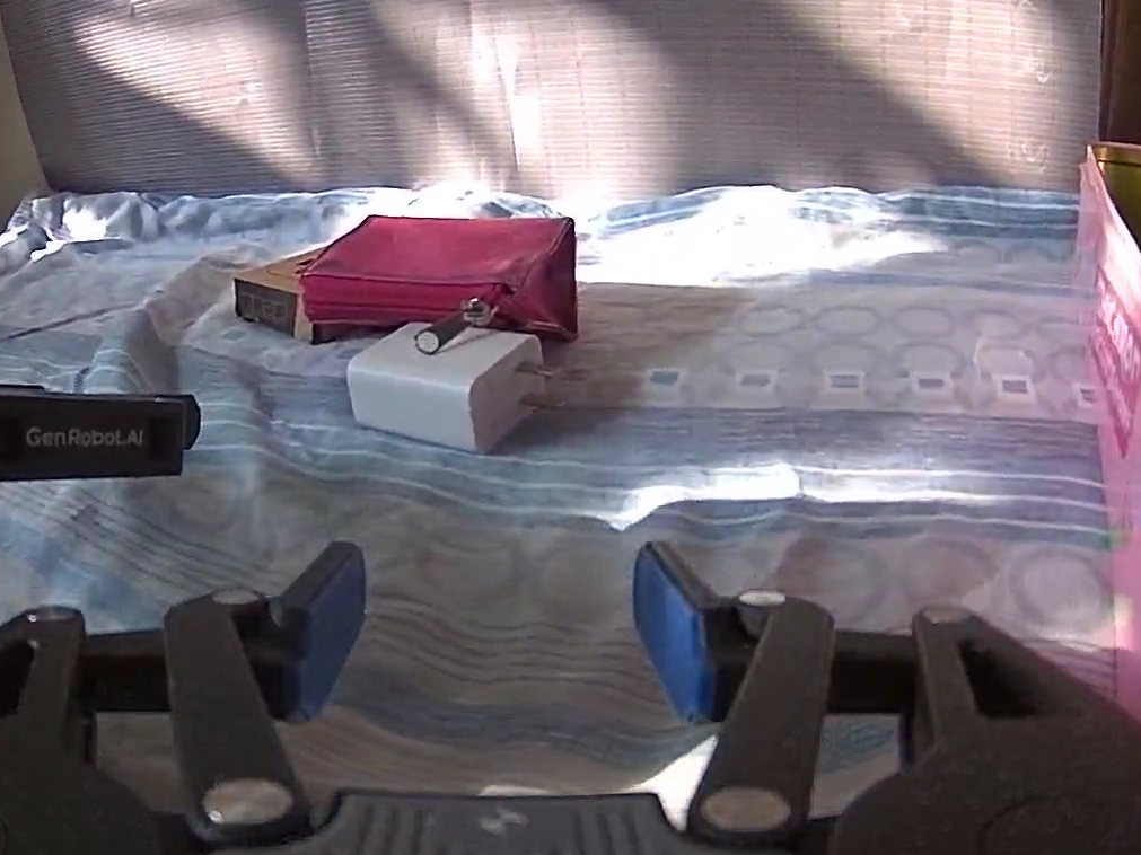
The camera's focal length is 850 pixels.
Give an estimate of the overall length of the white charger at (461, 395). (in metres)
0.065 m
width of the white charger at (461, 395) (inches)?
1.4 in
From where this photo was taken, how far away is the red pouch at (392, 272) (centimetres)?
33.0 cm
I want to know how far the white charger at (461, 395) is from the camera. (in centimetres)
27.2 cm
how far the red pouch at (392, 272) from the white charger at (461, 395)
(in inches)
3.1 in
